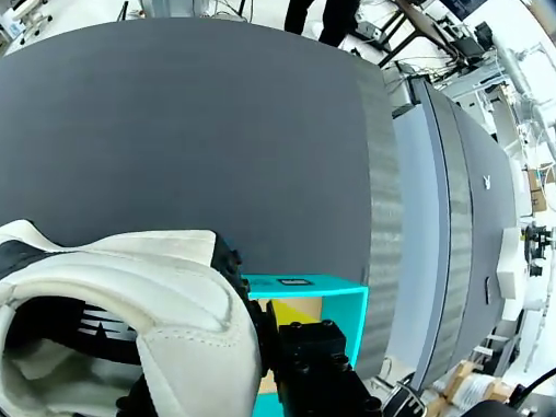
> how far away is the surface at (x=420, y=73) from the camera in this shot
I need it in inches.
54 in, roughly.
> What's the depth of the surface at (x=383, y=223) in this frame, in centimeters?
55 cm from the camera.
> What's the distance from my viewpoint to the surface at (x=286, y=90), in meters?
The camera is 0.50 m from the surface at (x=286, y=90).
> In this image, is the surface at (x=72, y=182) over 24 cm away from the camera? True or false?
true
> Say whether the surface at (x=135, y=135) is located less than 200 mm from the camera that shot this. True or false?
false
